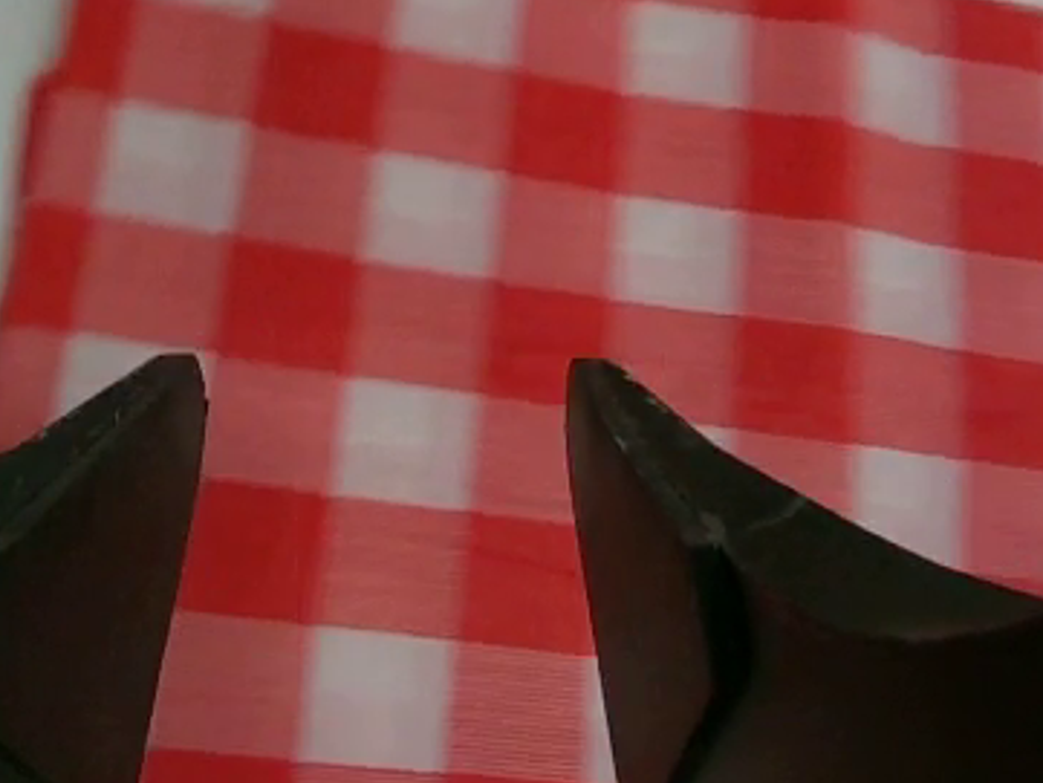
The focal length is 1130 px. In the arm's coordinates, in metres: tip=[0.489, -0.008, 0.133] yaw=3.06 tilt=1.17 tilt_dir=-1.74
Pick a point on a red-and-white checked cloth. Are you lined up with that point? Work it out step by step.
Red-and-white checked cloth: pixel (1003, 273)
Going straight down, the gripper lands at: (322, 463)
Offset right in the picture ~ 0.178 m
Offset up in the picture ~ 0.051 m
Picture right, in the arm's axes = (cos(yaw), sin(yaw)) = (cos(3.06), sin(3.06)) = (-0.997, 0.082)
Picture up, in the arm's axes = (-sin(yaw), cos(yaw)) = (-0.082, -0.997)
Move = offset right * picture right + offset up * picture up = 0.178 * (-0.997, 0.082) + 0.051 * (-0.082, -0.997) = (-0.182, -0.036) m
Target = tip + move = (0.489, -0.008) + (-0.182, -0.036) = (0.307, -0.044) m
Distance to move = sqrt((-0.182)**2 + (-0.036)**2) = 0.186 m
Lined up (within 0.02 m)? 0.186 >= 0.02, so no
